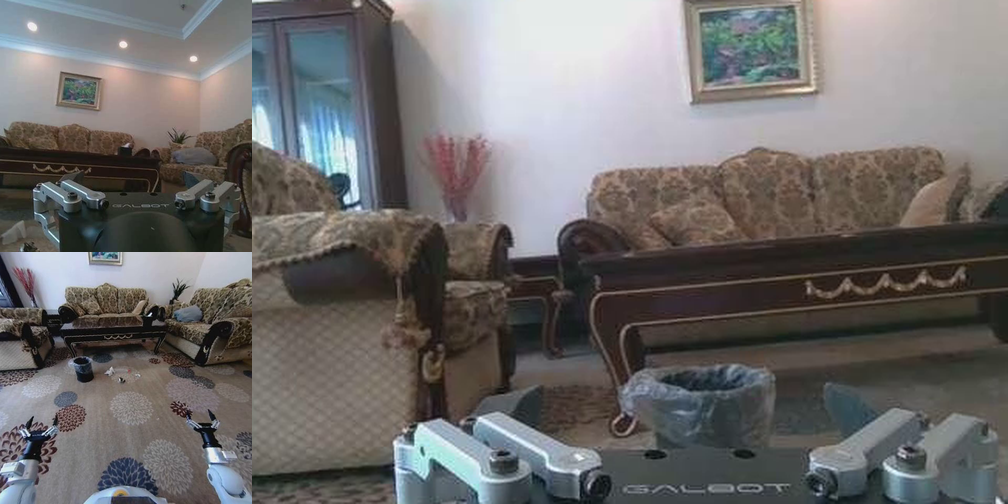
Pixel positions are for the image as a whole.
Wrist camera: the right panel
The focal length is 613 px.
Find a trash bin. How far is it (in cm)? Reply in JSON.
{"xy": [699, 402], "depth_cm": 110.5}
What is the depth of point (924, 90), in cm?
389.4
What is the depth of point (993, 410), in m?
1.681
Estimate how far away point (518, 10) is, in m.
3.857
